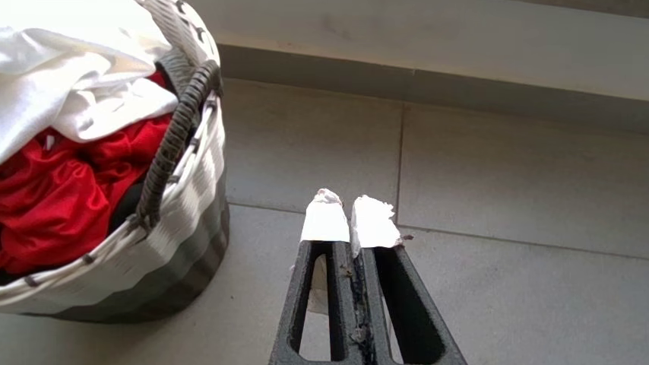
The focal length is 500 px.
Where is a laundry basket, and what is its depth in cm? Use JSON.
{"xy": [139, 278], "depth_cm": 46.7}
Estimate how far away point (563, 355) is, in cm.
69.0
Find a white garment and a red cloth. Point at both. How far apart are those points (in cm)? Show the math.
White garment: at (4, 48), depth: about 33.7 cm
Red cloth: at (20, 219), depth: about 36.0 cm
Difference across the image: about 11.6 cm
Depth difference = 36.0 - 33.7 = 2.3 cm
Distance = sqrt(difference across the image^2 + depth difference^2) = sqrt(11.6^2 + 2.3^2) = 11.8 cm
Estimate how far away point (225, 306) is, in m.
0.71
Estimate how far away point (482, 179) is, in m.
0.80
